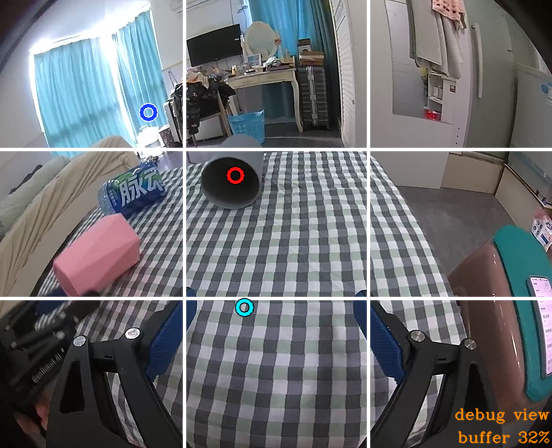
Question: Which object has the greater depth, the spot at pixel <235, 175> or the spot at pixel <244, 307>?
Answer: the spot at pixel <235, 175>

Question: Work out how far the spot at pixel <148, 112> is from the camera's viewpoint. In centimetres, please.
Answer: about 258.8 centimeters

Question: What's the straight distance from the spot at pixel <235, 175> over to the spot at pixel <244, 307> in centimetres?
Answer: about 20.4 centimeters

